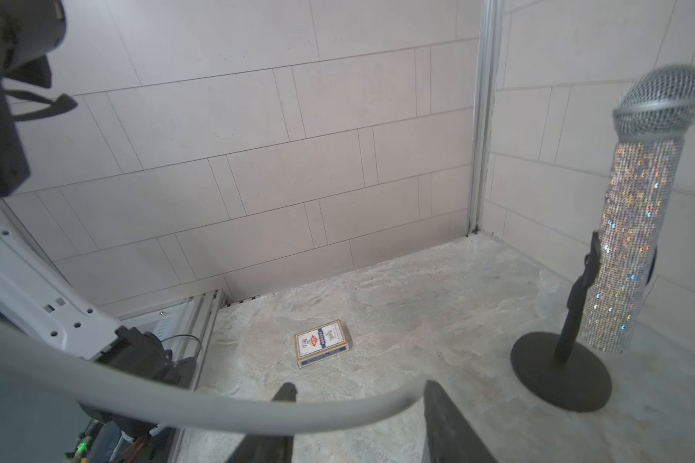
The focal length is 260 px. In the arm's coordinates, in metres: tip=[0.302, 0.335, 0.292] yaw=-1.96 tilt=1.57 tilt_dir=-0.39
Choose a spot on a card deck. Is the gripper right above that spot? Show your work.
Card deck: at (323, 343)
Going straight down, the gripper lands at: (362, 394)
Gap right in the picture ≈ -0.102 m
Gap up in the picture ≈ 0.278 m
Picture right, in the arm's axes = (cos(yaw), sin(yaw)) = (cos(-1.96), sin(-1.96)) = (-0.379, -0.925)
Picture up, in the arm's axes = (-sin(yaw), cos(yaw)) = (0.925, -0.379)
Move = gap right × picture right + gap up × picture up = -0.102 × (-0.379, -0.925) + 0.278 × (0.925, -0.379) = (0.296, -0.011) m
Target = tip + move = (0.302, 0.335) + (0.296, -0.011) = (0.598, 0.324) m
Distance to move = √(0.296² + (-0.011)²) = 0.296 m
Lined up (within 0.02 m)? 0.296 ≥ 0.02, so no
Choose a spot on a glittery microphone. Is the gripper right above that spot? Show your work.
Glittery microphone: at (641, 220)
Going straight down, the gripper lands at: (362, 394)
Gap right in the picture ≈ 0.230 m
Gap up in the picture ≈ 0.140 m
Picture right, in the arm's axes = (cos(yaw), sin(yaw)) = (cos(-1.96), sin(-1.96)) = (-0.379, -0.925)
Picture up, in the arm's axes = (-sin(yaw), cos(yaw)) = (0.925, -0.379)
Move = gap right × picture right + gap up × picture up = 0.230 × (-0.379, -0.925) + 0.140 × (0.925, -0.379) = (0.042, -0.266) m
Target = tip + move = (0.302, 0.335) + (0.042, -0.266) = (0.344, 0.069) m
Distance to move = √(0.042² + (-0.266)²) = 0.269 m
Lined up (within 0.02 m)? 0.269 ≥ 0.02, so no
